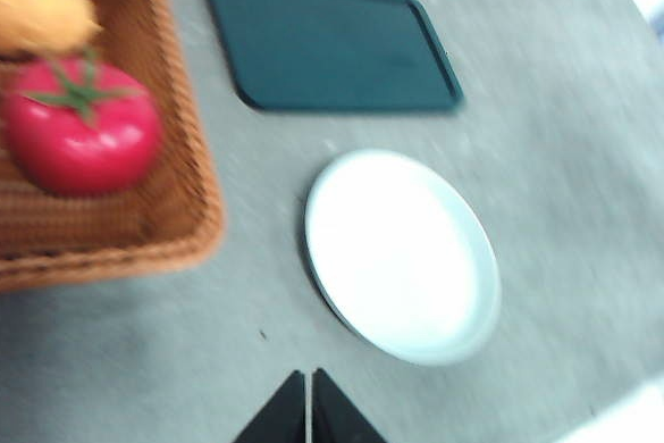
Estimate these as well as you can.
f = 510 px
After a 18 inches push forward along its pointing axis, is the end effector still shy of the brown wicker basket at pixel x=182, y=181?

No

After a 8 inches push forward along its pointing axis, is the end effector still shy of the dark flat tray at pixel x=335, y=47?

Yes

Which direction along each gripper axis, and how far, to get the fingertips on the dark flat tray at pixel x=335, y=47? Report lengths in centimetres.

right by 2.4 / up by 9.0 / forward by 44.0

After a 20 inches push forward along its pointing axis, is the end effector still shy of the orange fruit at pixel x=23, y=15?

No

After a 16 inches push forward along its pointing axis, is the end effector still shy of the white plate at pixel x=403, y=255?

No

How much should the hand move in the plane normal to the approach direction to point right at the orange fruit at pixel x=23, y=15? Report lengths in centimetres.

left by 16.7 / up by 9.9

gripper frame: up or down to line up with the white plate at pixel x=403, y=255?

down

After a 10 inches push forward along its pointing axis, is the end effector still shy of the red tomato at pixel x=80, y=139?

No

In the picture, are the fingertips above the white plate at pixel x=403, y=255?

No

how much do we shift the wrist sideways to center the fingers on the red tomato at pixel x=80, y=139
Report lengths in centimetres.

left by 12.0

